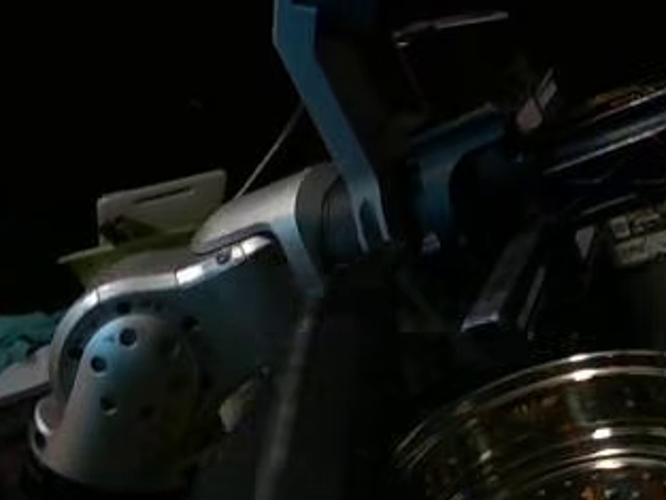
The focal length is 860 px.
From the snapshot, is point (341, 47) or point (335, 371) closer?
point (335, 371)

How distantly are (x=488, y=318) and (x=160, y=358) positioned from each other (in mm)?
131

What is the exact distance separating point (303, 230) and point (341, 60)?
5.7cm

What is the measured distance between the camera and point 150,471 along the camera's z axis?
30.5cm

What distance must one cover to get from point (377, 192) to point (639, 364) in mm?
245

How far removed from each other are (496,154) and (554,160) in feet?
0.053

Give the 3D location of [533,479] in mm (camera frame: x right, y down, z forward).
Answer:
(99, 112, 425)

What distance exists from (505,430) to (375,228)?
234 millimetres

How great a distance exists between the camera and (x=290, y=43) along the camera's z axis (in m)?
0.224

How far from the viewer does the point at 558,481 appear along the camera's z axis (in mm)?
418

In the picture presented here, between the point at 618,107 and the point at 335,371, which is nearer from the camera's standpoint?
the point at 335,371

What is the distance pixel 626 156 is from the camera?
0.711 ft

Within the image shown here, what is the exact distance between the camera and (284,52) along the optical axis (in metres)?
0.226

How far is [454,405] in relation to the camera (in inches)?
17.49

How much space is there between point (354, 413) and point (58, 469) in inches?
9.98

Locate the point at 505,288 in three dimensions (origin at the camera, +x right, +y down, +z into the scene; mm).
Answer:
(42, 9, 207)

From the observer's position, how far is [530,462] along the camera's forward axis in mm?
430

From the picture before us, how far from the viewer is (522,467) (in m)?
0.430

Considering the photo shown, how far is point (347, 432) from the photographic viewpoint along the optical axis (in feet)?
0.242

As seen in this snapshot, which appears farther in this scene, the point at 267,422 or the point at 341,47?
the point at 341,47

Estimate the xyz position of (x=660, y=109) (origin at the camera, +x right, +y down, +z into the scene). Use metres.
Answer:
(0.087, -0.037, 0.216)
